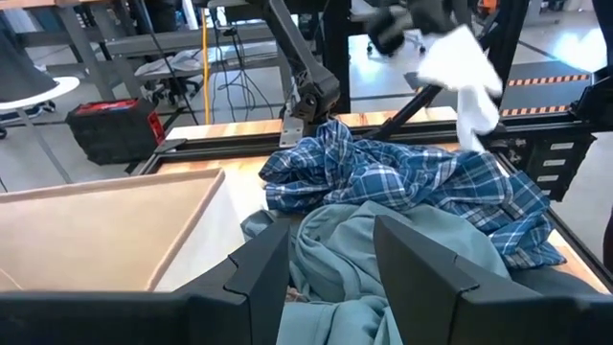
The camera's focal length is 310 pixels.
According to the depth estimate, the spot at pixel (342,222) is 38.2 centimeters from the camera.
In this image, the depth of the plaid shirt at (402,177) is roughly 40.7 centimeters.
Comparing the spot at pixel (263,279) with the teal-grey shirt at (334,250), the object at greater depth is the teal-grey shirt at (334,250).
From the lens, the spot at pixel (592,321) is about 3.5 centimeters away.
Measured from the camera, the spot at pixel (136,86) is 234.1 centimeters away.
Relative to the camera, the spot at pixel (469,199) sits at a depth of 40.1 centimeters.
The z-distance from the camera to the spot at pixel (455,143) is 68.1 centimeters.
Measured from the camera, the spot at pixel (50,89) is 149.3 centimeters away.
